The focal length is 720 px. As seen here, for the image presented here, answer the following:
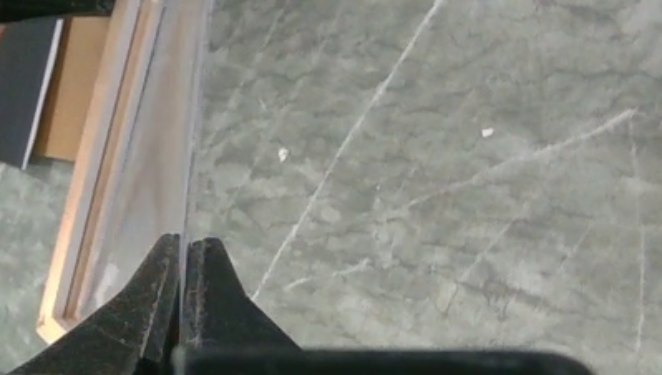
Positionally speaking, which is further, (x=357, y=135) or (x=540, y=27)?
(x=357, y=135)

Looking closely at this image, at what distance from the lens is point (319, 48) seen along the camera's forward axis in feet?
1.028

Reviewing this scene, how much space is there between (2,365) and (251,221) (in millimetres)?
272

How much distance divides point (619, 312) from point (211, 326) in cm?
16.2

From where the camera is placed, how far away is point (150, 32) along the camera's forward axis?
400mm

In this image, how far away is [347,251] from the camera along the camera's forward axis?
28.9 cm

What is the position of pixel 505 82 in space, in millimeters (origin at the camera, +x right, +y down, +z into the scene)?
(57, -36, 254)

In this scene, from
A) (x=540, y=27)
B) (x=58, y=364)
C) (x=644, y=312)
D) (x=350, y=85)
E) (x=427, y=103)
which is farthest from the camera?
(x=350, y=85)

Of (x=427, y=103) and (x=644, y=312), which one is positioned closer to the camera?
(x=644, y=312)

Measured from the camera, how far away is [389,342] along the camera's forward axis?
27.2cm

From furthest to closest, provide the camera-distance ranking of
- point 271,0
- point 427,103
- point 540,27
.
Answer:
point 271,0
point 427,103
point 540,27

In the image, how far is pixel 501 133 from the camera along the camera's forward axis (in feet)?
0.827

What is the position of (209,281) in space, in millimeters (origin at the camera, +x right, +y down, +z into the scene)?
(-19, 15, 112)

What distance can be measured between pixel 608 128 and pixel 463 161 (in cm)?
4.9

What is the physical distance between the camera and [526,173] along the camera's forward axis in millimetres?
244

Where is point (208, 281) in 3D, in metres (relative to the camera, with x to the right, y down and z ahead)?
(-0.020, 0.015, 0.112)

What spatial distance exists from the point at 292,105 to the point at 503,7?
0.336 feet

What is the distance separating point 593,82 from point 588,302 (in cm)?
6.7

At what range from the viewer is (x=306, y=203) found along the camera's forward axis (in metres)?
0.307

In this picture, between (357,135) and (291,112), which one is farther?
(291,112)

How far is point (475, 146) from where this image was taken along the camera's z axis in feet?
0.849

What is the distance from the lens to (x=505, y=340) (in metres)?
0.243

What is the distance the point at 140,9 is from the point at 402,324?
239 mm
